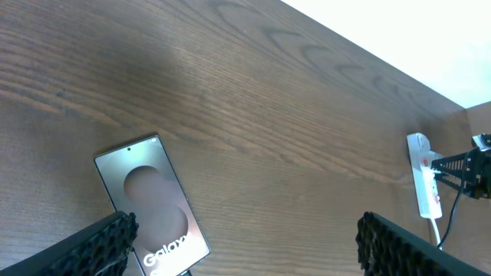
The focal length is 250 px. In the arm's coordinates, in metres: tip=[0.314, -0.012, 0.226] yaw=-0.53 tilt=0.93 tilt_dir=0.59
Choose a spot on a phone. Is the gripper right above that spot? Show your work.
Phone: pixel (140, 181)
Spot straight below the gripper: (143, 226)
Gap right in the picture: about -0.011 m
Gap up in the picture: about 0.049 m
Picture right, in the arm's axes = (cos(yaw), sin(yaw)) = (cos(-0.53), sin(-0.53)) = (0.863, -0.506)
Picture up, in the arm's axes = (-sin(yaw), cos(yaw)) = (0.506, 0.863)
Move = gap right * picture right + gap up * picture up = -0.011 * (0.863, -0.506) + 0.049 * (0.506, 0.863) = (0.015, 0.048) m
Goal = tip + move = (0.314, -0.012) + (0.015, 0.048) = (0.329, 0.036) m
Distance to move = sqrt(0.015^2 + 0.048^2) = 0.050 m
Lined up (within 0.02 m)? 0.050 >= 0.02, so no
